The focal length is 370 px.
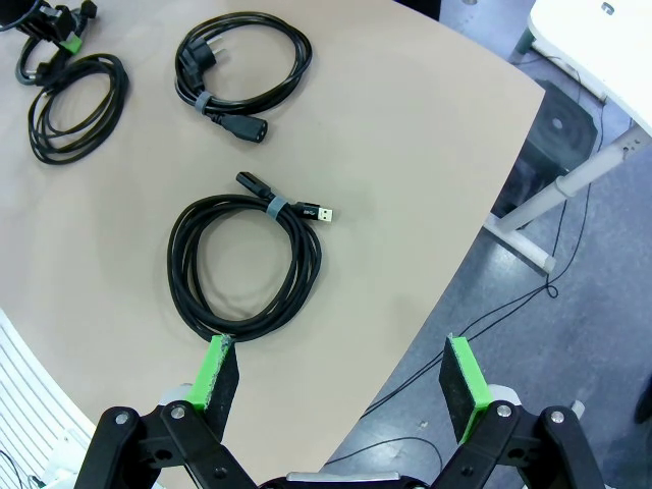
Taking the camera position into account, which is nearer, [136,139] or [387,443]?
[136,139]

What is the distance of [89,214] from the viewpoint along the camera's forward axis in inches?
13.39

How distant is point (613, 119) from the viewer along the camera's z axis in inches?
50.56

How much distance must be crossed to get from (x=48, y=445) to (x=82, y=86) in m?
0.567

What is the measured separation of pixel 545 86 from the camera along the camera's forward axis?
87.3 centimetres

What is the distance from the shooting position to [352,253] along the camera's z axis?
0.325 metres

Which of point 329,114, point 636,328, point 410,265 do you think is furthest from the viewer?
point 636,328

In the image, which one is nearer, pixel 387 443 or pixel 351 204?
pixel 351 204

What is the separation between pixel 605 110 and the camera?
1.292 m

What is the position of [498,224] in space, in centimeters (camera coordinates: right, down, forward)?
(58.9, -9.6, 117.0)

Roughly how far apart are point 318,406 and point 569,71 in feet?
6.003

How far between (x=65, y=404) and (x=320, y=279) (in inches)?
18.79

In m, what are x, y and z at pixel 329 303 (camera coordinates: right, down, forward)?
(0.002, 0.044, 0.318)

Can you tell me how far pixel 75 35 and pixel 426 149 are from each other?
0.511 m

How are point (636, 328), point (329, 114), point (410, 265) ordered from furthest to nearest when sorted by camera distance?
point (636, 328) → point (329, 114) → point (410, 265)

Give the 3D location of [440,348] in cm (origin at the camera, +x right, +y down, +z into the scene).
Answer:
(38.1, 32.5, 117.1)

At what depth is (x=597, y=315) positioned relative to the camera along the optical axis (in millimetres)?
1149

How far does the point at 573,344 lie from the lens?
1.137 meters

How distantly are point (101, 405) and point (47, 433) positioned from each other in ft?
1.002

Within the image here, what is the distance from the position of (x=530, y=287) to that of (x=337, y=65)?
3.756 ft

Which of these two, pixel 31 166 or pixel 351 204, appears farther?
pixel 31 166

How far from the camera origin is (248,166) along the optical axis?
34.3 centimetres

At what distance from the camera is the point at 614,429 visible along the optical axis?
1.055 m
